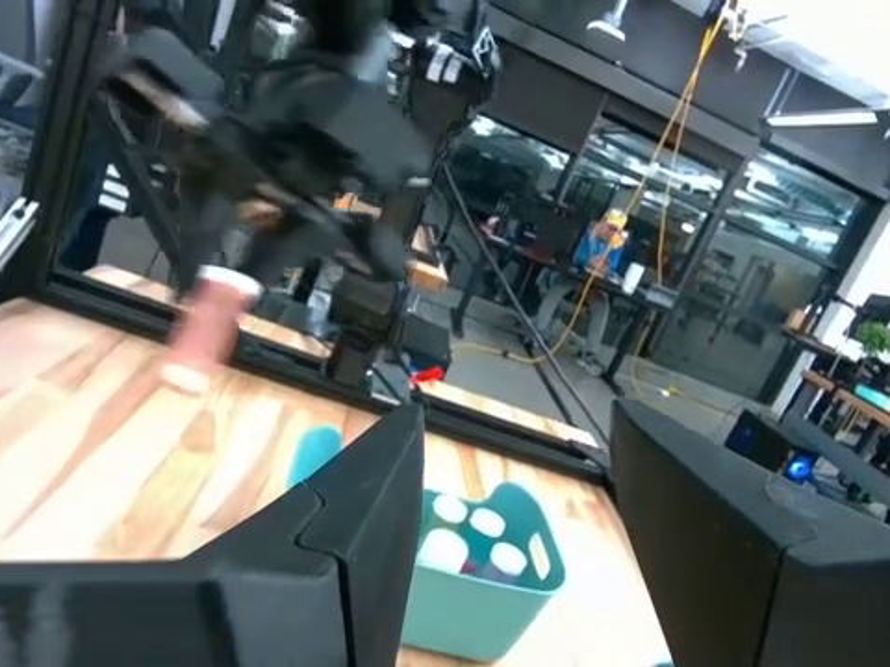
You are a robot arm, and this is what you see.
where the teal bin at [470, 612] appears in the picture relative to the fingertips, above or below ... below
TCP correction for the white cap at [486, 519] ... 0.0 cm to the left and 25.3 cm down
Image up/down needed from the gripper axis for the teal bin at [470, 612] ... down
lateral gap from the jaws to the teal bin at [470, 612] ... 1.3 cm to the left
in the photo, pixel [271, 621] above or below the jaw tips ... below
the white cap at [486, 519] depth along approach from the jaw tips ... 29.8 cm
